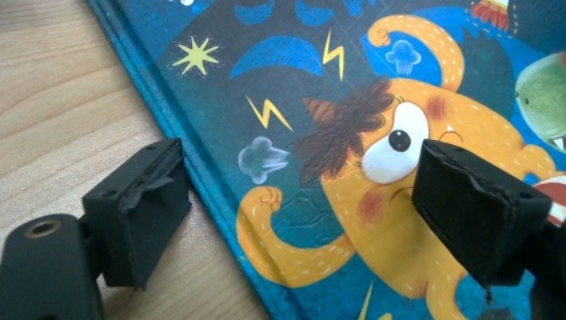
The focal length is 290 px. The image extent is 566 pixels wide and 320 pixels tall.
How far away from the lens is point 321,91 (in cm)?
10.9

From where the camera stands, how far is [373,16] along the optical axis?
13.0 cm

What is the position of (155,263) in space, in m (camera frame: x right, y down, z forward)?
(-0.031, 0.025, 0.071)

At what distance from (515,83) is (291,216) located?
121mm

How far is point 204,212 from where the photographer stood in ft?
0.296

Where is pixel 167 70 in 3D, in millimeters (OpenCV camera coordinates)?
(-40, -31, 100)

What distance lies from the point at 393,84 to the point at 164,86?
0.289ft

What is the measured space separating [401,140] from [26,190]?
0.406 feet

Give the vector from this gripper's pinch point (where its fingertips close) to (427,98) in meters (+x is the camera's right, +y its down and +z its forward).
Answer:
(0.050, -0.028, 0.008)

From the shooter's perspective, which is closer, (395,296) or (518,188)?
(518,188)

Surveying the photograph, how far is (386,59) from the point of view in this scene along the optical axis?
122 mm

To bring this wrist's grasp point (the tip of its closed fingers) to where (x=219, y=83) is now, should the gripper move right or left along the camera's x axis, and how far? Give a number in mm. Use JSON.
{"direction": "left", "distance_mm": 32}

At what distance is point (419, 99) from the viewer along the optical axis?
0.119m

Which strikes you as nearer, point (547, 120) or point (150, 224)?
point (150, 224)

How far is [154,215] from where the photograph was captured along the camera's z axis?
7.0cm

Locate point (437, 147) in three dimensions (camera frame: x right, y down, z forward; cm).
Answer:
(4.6, -0.4, 8.7)

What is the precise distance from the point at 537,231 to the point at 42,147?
0.446 feet

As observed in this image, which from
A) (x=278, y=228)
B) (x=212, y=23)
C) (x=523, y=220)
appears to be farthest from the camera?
(x=212, y=23)

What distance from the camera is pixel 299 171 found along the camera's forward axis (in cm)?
9.6

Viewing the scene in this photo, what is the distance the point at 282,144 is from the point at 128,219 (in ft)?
0.173

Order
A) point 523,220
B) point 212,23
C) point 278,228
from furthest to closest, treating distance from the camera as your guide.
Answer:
point 212,23 > point 278,228 > point 523,220

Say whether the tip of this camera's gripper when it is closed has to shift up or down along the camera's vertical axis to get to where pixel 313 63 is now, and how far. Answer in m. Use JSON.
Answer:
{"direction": "up", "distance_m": 0.040}

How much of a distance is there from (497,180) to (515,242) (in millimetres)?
14

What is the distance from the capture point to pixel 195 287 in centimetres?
8.8

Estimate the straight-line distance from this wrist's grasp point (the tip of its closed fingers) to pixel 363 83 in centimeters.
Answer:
4.0

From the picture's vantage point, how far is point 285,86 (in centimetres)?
10.7

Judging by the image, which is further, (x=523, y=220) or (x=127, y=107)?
(x=127, y=107)
